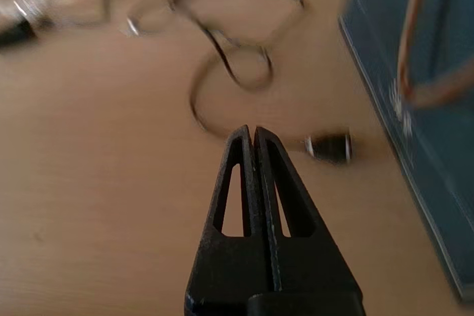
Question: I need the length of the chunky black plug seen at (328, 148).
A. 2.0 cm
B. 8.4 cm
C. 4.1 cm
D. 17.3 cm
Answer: C

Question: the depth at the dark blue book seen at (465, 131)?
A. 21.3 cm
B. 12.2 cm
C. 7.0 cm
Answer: A

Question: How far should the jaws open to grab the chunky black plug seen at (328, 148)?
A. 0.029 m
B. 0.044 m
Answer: A

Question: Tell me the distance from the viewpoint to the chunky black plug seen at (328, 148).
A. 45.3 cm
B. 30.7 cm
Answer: B

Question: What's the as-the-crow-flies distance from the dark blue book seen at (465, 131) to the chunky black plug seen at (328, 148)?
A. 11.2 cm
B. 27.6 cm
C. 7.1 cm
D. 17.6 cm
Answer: A

